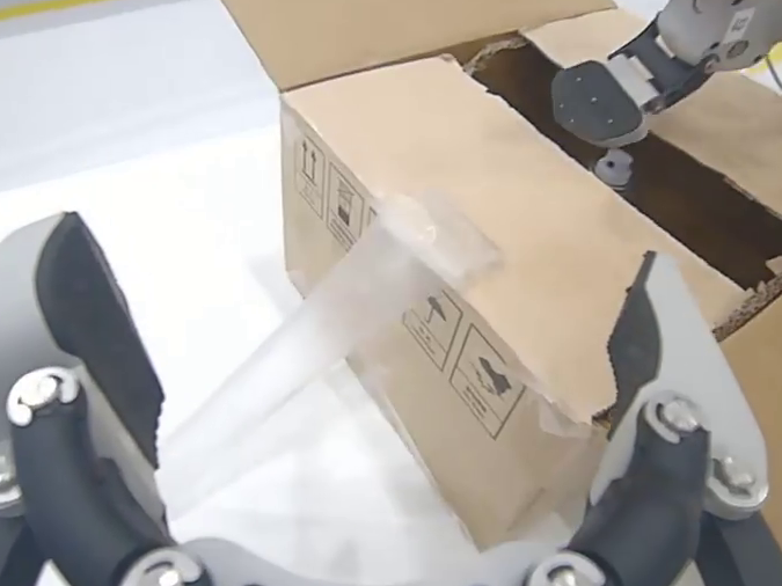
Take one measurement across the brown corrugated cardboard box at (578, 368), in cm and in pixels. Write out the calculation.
Actual span ≈ 32.2 cm
Endpoints: (476, 538), (752, 82)
Span in the image = √((752 - 476)² + (538 - 82)²) = 533 px
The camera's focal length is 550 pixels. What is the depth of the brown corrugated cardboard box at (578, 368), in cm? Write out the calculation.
Depth = focal length × actual span / span in the image = 550 × 32.2 / 533 = 33.2 cm
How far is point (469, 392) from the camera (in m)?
0.249
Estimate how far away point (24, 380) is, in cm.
7.7
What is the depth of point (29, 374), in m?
0.078
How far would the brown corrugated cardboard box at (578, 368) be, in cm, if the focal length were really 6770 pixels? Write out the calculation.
Depth = focal length × actual span / span in the image = 6770 × 32.2 / 533 = 409.0 cm
